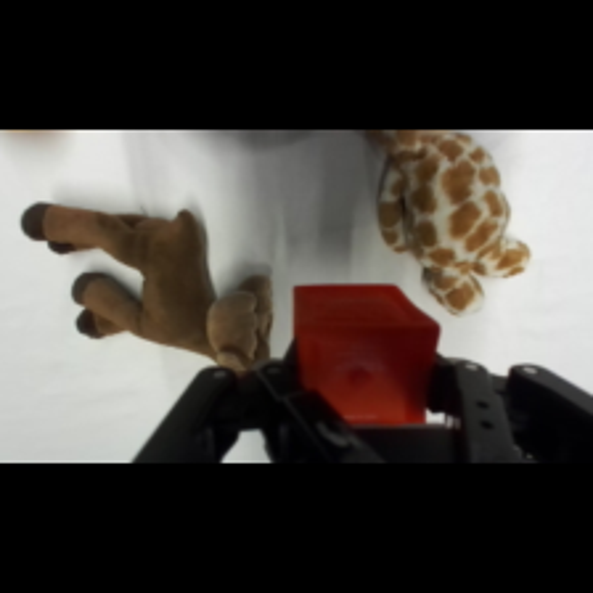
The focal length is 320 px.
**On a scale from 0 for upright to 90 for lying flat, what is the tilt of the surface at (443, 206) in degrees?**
67°

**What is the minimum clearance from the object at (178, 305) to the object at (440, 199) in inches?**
4.3 in

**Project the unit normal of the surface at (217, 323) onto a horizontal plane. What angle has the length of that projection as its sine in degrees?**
18°

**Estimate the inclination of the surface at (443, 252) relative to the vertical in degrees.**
59°

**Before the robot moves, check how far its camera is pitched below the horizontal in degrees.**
72°

